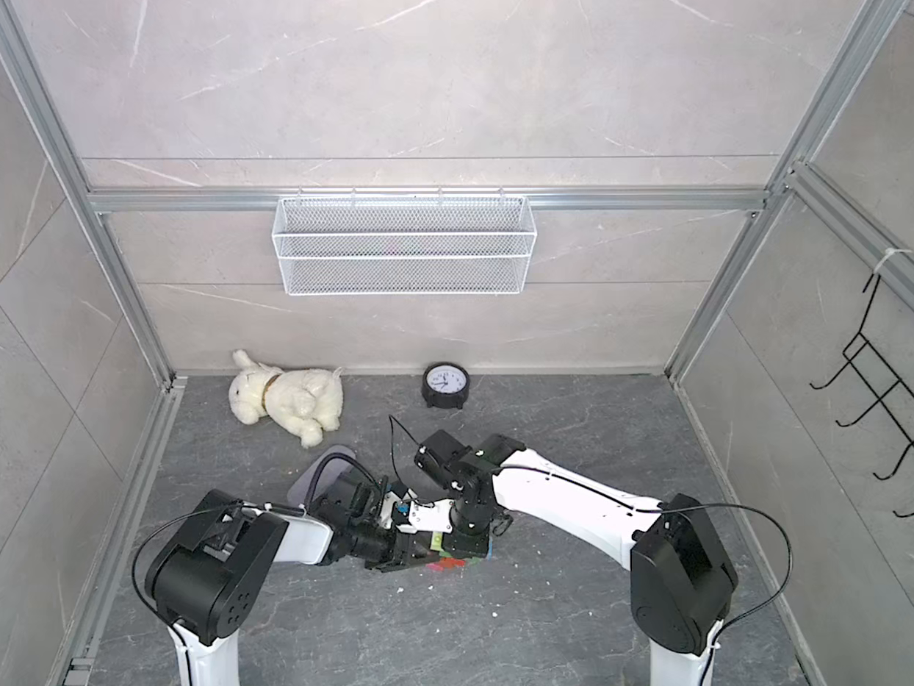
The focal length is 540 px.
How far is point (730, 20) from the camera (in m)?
0.754
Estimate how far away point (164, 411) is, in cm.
120.2
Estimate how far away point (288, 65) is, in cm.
78.4
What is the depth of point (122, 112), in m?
0.840
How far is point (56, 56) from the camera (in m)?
0.781
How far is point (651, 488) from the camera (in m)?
1.034
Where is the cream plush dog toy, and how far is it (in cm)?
(303, 403), 103.0 cm
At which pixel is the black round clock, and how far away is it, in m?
(444, 384), 1.178 m
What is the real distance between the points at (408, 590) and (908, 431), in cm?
74.1
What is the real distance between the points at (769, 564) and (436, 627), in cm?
63.9
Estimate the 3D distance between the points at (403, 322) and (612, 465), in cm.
52.2
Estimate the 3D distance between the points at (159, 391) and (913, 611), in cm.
140.3
